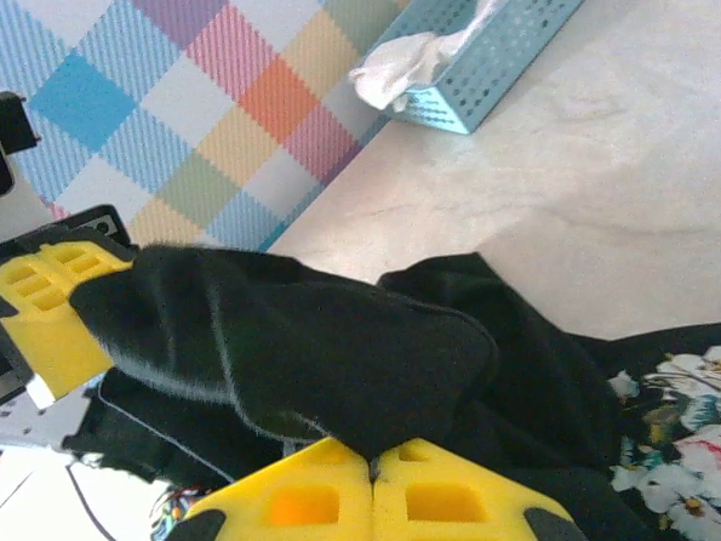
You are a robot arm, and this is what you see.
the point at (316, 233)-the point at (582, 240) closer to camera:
The point at (582, 240).
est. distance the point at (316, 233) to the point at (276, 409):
574 mm.
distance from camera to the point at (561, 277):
374 mm.
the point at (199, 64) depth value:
619 mm.
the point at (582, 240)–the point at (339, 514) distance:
371 mm.
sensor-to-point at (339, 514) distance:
62 mm.
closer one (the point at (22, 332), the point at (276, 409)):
The point at (276, 409).
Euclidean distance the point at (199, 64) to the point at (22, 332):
552 mm.
